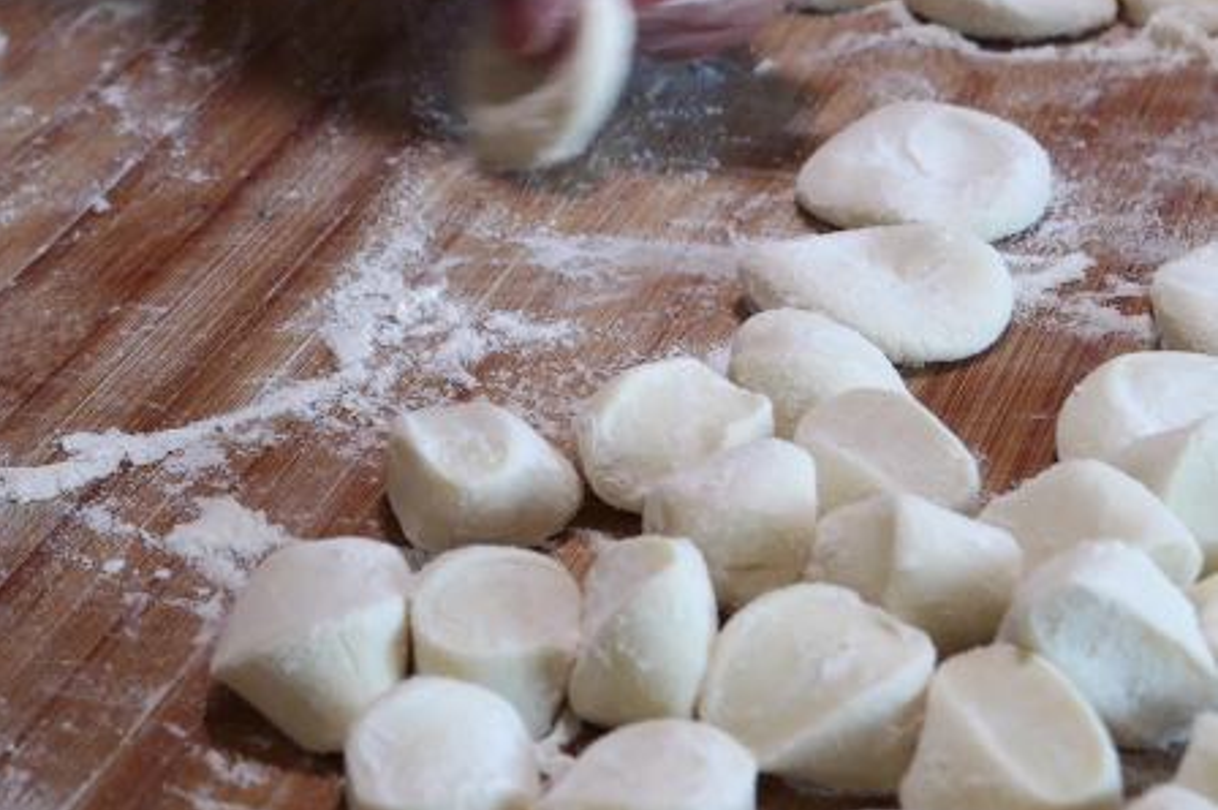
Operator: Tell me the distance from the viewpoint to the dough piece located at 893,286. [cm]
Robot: The dough piece located at 893,286 lies at roughly 54.0 cm from the camera.
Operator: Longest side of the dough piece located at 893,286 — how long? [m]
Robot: Judging from the image, the dough piece located at 893,286 is about 0.044 m long.
